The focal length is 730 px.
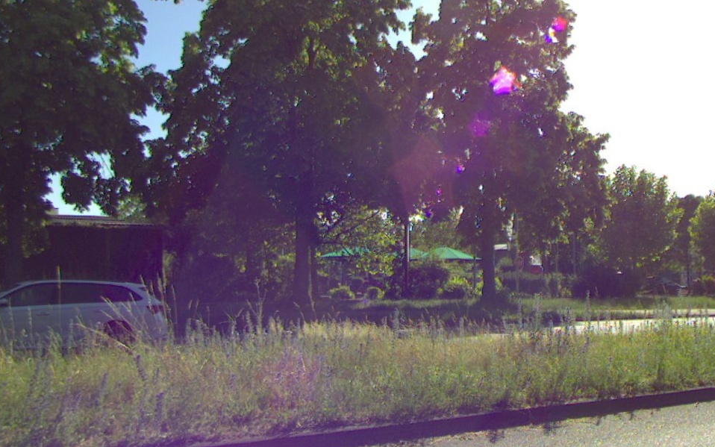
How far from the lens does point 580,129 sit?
3315cm

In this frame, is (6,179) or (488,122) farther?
(488,122)

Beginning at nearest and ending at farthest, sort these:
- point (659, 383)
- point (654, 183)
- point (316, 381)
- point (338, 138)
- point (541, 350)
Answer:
point (316, 381) < point (659, 383) < point (541, 350) < point (338, 138) < point (654, 183)

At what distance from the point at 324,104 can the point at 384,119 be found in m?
2.31

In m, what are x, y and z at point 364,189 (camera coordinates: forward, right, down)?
(26.54, 0.30, -1.15)

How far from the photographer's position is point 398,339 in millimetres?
9005

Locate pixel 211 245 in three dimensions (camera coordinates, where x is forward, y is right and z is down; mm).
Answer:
(38116, -7443, 1090)

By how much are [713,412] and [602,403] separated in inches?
42.6

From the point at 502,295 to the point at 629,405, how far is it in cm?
2644

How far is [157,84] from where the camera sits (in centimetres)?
2657

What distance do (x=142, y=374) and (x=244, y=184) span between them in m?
22.0

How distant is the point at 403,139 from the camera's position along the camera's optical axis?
89.0 ft

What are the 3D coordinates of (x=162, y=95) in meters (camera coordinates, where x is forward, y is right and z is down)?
(27.37, -7.07, -4.47)

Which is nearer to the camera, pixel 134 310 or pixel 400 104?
pixel 134 310

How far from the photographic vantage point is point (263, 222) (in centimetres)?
3311

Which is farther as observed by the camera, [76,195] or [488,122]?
[488,122]

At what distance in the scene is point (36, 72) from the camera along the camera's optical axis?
22.1 m

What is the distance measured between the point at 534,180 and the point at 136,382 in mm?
24003

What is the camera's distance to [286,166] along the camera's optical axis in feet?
84.5

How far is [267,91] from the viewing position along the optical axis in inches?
991

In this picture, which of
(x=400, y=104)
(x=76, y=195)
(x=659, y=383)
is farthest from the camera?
(x=400, y=104)

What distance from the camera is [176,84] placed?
1056 inches

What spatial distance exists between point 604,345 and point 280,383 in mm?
4418
